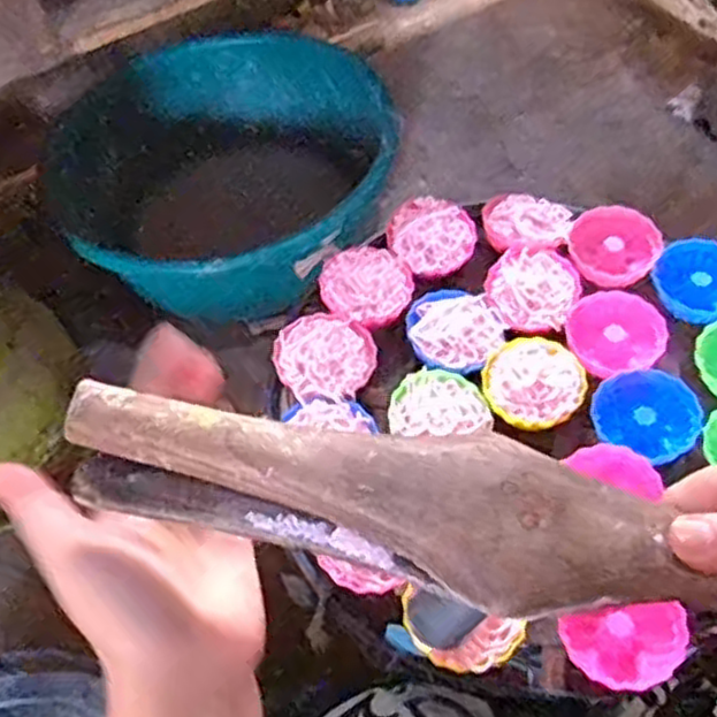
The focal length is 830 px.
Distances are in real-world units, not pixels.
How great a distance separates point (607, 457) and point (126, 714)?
28.6 centimetres

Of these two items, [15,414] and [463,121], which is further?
[463,121]

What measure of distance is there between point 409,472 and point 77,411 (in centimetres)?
11.8

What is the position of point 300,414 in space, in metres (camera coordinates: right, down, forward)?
(-0.033, 0.033, 0.493)

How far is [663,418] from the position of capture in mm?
489

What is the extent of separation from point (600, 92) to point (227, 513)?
1145 mm

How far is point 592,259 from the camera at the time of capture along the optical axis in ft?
1.939

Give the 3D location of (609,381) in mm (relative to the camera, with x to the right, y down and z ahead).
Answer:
(154, 14, 505)

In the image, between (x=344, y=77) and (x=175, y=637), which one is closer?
(x=175, y=637)

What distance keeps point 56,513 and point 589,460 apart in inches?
11.35

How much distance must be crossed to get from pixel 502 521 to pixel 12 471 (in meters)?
0.192

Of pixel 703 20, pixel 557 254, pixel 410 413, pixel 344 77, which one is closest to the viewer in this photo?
pixel 410 413

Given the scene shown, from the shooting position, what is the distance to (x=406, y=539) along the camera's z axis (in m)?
0.297

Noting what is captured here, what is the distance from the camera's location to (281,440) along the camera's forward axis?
11.92 inches

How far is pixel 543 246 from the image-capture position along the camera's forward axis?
1.856 feet

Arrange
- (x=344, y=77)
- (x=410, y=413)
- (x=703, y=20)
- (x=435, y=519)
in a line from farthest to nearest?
(x=703, y=20) > (x=344, y=77) > (x=410, y=413) > (x=435, y=519)

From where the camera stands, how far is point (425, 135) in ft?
4.001

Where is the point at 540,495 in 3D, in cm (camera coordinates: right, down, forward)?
(6.8, 5.1, 30.9)

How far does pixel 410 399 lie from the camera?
498 mm

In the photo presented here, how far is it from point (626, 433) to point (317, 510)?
25.9 cm

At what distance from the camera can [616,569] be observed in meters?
0.301

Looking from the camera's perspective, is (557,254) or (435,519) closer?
(435,519)

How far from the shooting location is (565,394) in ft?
1.617
